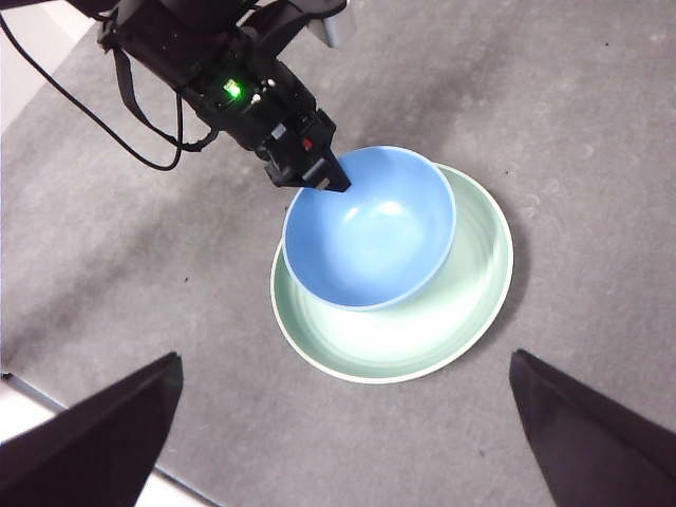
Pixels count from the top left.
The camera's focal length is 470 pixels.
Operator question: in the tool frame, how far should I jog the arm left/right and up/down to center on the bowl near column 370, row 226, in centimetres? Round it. Move 2 cm to the right and 6 cm down.
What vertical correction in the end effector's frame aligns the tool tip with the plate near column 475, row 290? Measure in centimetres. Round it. Move 9 cm down.
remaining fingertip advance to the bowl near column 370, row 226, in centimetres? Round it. Roughly 29 cm.
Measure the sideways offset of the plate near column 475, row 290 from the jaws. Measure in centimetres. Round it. 10 cm to the right, more or less.
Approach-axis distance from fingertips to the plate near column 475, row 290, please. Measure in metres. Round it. 0.23 m along the approach axis.
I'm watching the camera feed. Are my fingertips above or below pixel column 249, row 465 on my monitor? In the camera image, the fingertips are above pixel column 249, row 465.
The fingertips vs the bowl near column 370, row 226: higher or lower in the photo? In the photo, the fingertips appear lower than the bowl near column 370, row 226.
